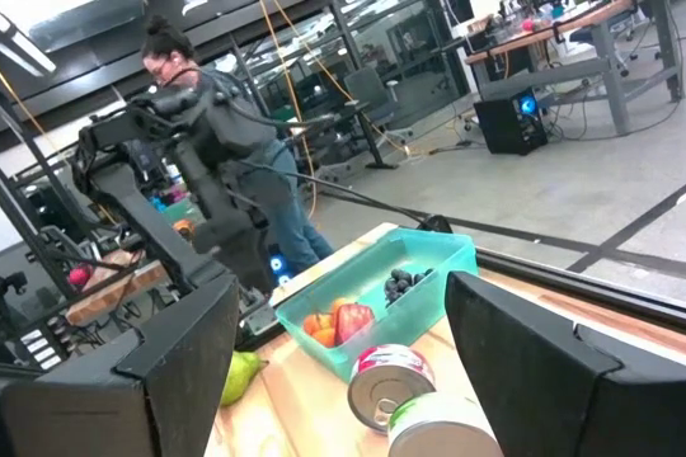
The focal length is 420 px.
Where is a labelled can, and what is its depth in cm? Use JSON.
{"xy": [391, 375], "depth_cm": 37.9}
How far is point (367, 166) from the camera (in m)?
5.21
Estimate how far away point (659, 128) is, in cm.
266.2
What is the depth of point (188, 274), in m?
0.64
